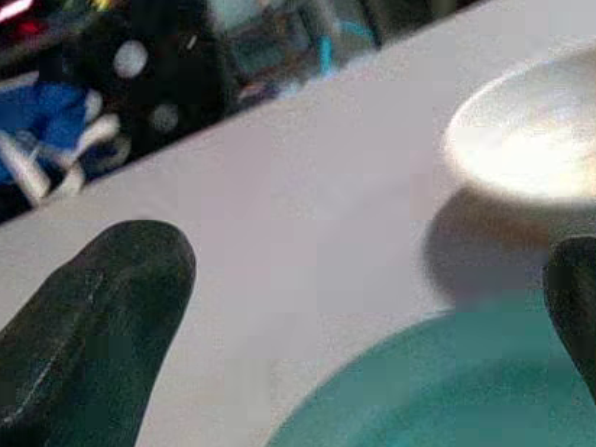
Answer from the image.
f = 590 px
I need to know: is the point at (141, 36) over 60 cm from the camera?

yep

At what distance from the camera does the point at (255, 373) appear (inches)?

I'd say 12.4 in.

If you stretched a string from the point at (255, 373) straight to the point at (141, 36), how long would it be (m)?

About 0.766 m, straight-line.

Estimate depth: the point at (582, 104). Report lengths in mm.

Somewhere near 326 mm.

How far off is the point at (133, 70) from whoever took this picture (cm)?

93.6 cm from the camera.

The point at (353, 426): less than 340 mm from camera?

yep

